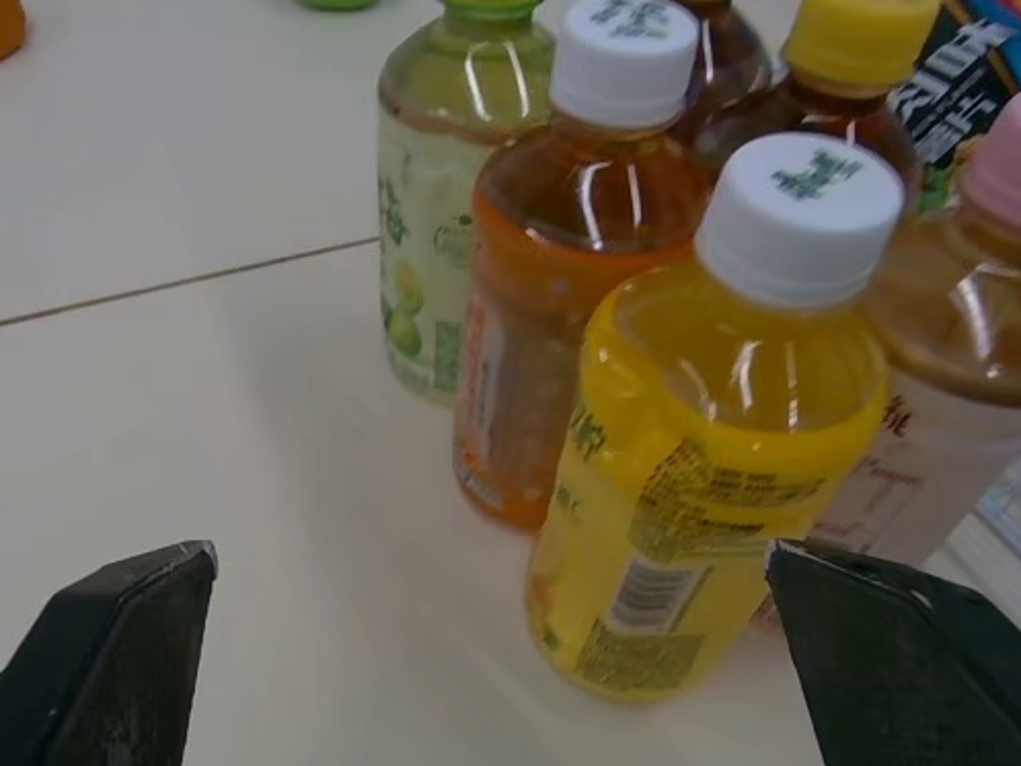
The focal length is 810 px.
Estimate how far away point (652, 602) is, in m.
0.188
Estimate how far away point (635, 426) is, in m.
0.159
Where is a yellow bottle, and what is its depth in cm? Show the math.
Location: (732, 364)
Opposite edges: (589, 326), (833, 493)
Apparent span = sqrt((833 - 589)^2 + (493 - 326)^2) = 296 px
Physical span: about 5.8 cm
Depth = focal length * physical span / apparent span = 810 * 5.8 / 296 = 15.9 cm
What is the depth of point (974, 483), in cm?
18.9
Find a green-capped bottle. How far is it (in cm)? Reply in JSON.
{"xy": [463, 85], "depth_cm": 22.5}
